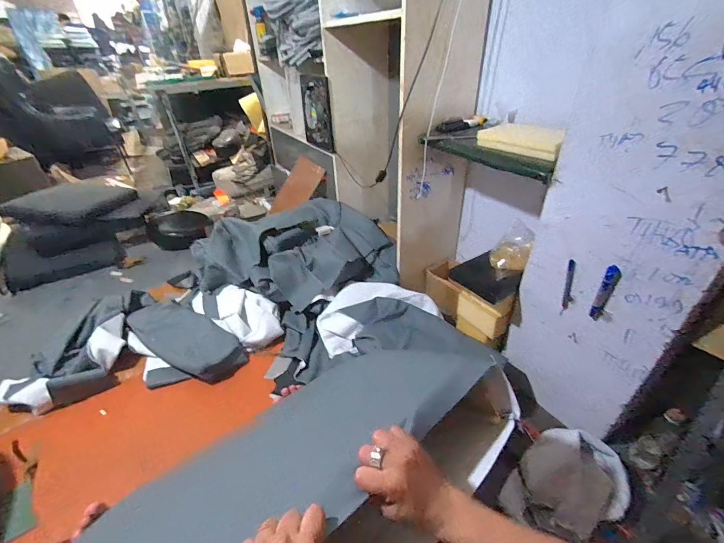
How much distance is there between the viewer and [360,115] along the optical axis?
136.9 centimetres

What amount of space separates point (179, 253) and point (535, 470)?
1759mm

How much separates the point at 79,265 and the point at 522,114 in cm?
199.2

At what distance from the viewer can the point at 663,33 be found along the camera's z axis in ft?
1.662

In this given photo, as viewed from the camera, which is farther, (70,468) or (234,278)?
(234,278)

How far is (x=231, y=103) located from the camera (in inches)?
83.97

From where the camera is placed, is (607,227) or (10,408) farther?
(10,408)

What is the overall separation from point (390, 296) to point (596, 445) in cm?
68.7

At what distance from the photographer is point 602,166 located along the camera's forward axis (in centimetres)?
63.5

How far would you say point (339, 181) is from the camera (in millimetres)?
1474

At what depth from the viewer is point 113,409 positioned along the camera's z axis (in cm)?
100.2

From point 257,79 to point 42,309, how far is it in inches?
59.44

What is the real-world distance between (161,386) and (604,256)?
1275 mm

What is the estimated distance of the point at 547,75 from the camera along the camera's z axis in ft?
2.538

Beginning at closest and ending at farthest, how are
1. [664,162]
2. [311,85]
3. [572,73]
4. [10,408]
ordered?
[664,162] < [572,73] < [10,408] < [311,85]

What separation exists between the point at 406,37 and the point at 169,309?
1.191 meters

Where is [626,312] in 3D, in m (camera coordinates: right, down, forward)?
(0.532, 0.082, 0.669)

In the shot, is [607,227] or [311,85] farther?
[311,85]

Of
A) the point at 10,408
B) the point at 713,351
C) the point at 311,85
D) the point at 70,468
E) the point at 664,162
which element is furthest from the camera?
the point at 311,85

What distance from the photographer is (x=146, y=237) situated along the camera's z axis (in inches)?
69.74

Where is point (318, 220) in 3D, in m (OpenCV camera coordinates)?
(-0.180, -0.211, 1.387)

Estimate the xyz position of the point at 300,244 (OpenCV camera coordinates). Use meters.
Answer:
(-0.237, -0.105, 1.270)

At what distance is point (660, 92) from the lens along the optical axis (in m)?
0.527
